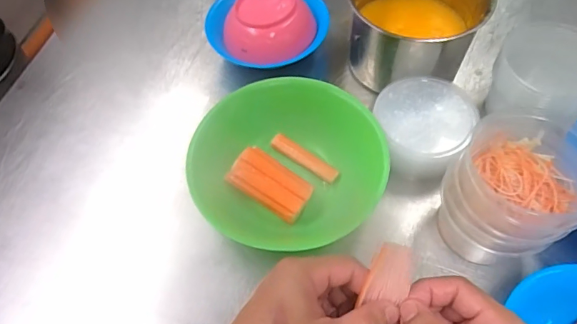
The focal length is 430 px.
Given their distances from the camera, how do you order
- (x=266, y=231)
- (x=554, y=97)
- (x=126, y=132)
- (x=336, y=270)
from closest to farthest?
(x=336, y=270) < (x=266, y=231) < (x=554, y=97) < (x=126, y=132)

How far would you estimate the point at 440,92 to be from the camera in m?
0.530

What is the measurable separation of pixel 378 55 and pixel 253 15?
0.576ft

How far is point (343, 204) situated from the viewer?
488mm

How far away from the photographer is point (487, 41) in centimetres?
63.4

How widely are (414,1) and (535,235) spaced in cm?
36.1

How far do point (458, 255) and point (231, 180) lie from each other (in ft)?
0.892

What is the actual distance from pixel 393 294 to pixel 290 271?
0.226 feet

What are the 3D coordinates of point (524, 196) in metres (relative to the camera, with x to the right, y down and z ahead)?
(0.219, 0.032, 0.403)

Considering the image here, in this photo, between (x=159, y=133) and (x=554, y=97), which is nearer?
(x=554, y=97)

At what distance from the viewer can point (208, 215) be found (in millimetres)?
458

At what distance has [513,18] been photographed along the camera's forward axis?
0.652 meters

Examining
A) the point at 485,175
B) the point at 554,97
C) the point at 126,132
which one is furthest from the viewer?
the point at 126,132

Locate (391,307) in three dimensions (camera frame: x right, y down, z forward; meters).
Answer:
(0.065, 0.092, 0.275)

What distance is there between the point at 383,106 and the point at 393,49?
85 millimetres

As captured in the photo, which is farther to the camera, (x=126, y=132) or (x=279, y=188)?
(x=126, y=132)

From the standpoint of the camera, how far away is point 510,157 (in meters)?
0.431

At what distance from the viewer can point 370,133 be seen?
1.607 ft

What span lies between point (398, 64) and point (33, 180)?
49.5 cm

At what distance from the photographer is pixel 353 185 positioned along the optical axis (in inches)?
19.89

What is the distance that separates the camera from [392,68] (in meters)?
0.570

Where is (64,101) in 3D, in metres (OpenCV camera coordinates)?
(-0.320, -0.086, 0.622)

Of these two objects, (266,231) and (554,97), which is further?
(554,97)
